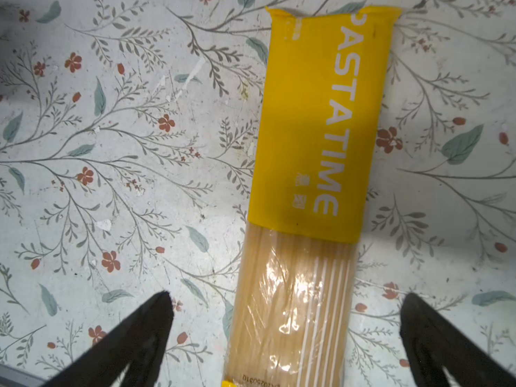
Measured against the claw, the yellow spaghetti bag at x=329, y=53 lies right.
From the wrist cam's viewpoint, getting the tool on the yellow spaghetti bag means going up.
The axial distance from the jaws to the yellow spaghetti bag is 112 millimeters.
